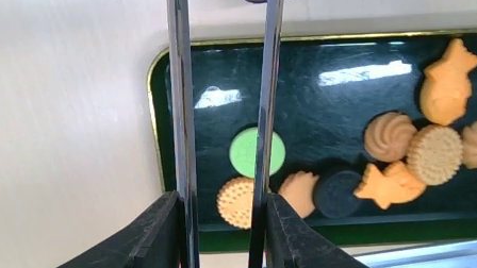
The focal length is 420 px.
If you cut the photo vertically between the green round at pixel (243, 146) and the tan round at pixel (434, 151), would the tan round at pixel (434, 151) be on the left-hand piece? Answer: No.
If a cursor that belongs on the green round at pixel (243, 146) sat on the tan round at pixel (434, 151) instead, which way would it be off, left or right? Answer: Right.
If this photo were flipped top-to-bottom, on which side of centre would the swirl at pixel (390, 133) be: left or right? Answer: Right.
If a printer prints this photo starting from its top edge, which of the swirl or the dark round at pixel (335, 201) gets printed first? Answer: The swirl.
